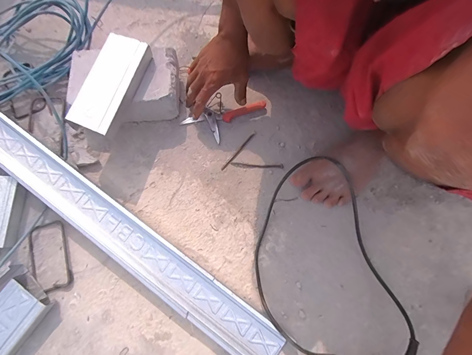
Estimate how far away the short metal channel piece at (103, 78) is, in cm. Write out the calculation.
Endpoints: (134, 39), (86, 128)
Real size ~ 17.2 cm
Size in the image = sqrt((134 - 86)**2 + (128 - 39)**2) = 101 px
Focal length ~ 270 px
Distance = focal length * real size / size in the image = 270 * 17.2 / 101 = 46.0 cm
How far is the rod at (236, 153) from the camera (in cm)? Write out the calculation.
Endpoints: (255, 132), (221, 170)
Real size ~ 9.9 cm
Size in the image = sqrt((255 - 221)**2 + (170 - 132)**2) = 51 px
Distance = focal length * real size / size in the image = 270 * 9.9 / 51 = 52.4 cm
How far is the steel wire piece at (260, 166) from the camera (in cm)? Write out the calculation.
Endpoints: (230, 164), (283, 166)
Real size ~ 10.3 cm
Size in the image = sqrt((283 - 230)**2 + (166 - 164)**2) = 53 px
Distance = focal length * real size / size in the image = 270 * 10.3 / 53 = 52.5 cm
